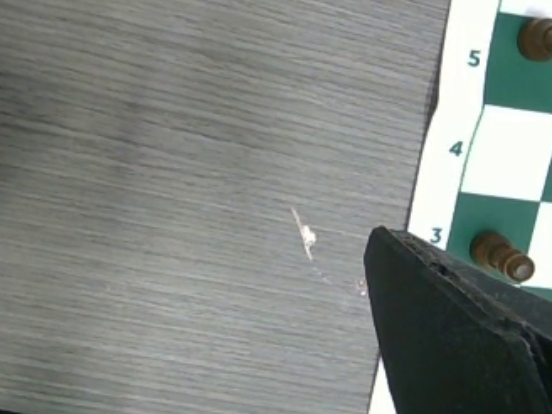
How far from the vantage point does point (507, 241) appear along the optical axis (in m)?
0.285

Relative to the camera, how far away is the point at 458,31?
10.40 inches

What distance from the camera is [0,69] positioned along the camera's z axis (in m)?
0.231

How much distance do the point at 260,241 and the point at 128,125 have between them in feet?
0.230

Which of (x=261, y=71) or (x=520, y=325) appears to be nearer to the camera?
(x=520, y=325)

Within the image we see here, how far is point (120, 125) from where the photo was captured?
0.246 metres

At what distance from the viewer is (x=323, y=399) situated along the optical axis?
293mm

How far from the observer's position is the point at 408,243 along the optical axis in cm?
13.2

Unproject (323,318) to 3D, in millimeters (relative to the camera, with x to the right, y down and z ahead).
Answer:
(19, 46, 283)

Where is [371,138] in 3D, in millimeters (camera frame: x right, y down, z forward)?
(37, -27, 268)

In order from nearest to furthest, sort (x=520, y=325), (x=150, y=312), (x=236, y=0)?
(x=520, y=325) < (x=236, y=0) < (x=150, y=312)

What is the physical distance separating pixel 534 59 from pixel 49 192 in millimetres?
198

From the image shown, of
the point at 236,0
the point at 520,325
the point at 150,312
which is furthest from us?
the point at 150,312

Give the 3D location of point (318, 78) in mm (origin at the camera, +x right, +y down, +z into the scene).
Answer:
(16, -50, 258)

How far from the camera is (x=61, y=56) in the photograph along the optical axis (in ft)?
0.771

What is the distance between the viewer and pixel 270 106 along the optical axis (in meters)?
0.256

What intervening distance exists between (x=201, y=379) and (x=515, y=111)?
0.554ft

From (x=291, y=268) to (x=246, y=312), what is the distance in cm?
2.6

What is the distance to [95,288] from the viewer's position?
0.260 m

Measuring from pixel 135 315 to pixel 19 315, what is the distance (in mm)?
46

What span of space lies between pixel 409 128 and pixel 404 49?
31 mm

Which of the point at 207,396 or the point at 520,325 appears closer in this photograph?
the point at 520,325

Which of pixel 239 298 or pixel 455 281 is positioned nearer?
pixel 455 281
